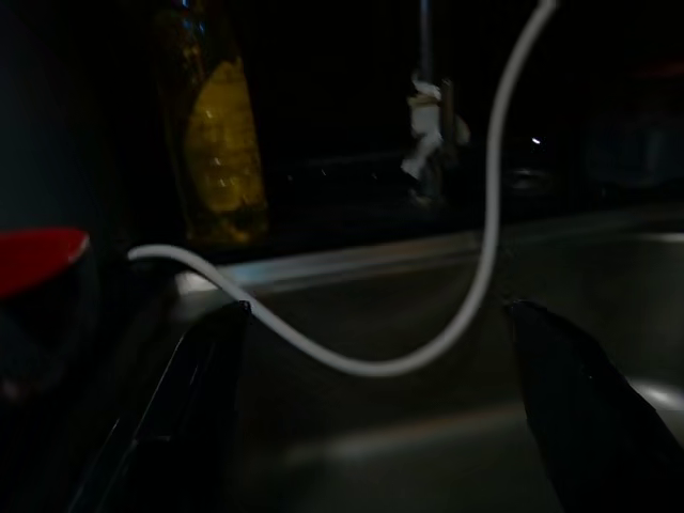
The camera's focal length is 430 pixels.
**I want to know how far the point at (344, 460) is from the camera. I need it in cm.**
Around 42 centimeters

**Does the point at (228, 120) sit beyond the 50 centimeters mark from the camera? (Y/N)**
N

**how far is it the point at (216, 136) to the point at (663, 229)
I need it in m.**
Around 0.44 meters

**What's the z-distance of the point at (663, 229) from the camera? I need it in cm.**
Around 41 centimeters

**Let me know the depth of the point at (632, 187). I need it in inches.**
Around 18 inches

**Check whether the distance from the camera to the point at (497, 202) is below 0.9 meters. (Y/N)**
Y

